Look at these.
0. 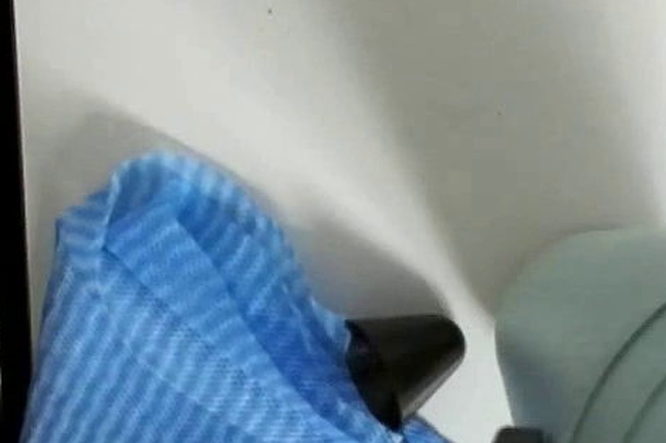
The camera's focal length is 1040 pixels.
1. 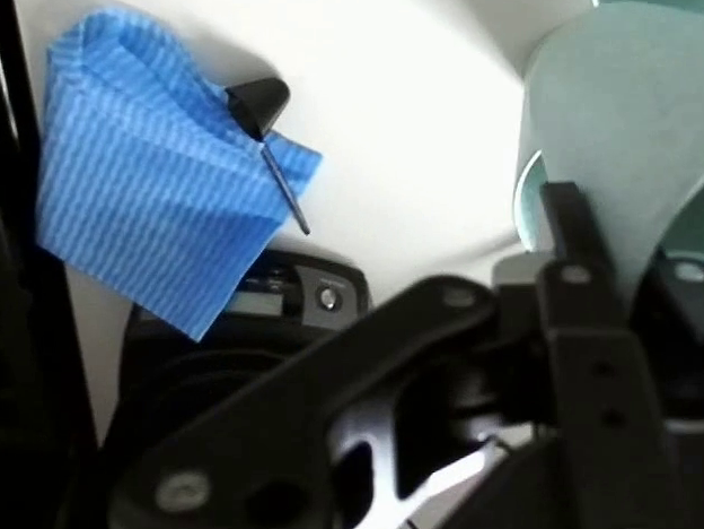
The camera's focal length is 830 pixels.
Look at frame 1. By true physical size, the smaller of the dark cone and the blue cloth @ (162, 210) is the dark cone.
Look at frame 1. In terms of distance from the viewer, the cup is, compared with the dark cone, closer.
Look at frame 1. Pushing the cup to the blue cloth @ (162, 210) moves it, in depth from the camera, farther
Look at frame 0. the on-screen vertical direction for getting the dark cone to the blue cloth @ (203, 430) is down
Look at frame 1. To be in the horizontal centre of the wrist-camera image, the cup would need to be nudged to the left.
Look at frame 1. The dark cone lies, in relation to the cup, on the left side of it in the image.
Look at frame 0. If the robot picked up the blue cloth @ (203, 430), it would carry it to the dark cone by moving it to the right in the frame.
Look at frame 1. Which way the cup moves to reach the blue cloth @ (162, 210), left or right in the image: left.
